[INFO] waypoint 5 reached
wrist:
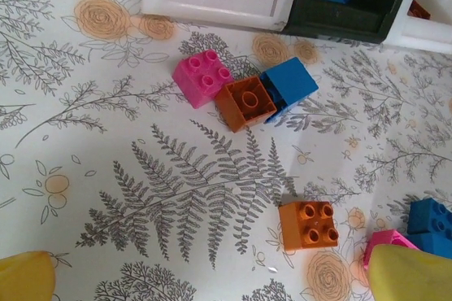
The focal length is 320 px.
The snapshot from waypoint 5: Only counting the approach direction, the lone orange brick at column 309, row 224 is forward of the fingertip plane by 10.1 cm.
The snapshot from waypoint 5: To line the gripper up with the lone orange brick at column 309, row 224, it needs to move 6.9 cm to the right.
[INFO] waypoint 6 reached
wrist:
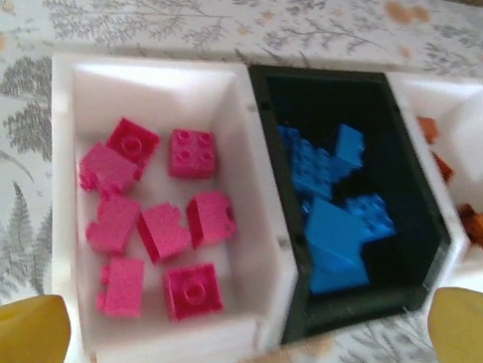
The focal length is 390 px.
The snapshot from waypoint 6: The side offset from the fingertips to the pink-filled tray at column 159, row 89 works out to 5.6 cm to the left.
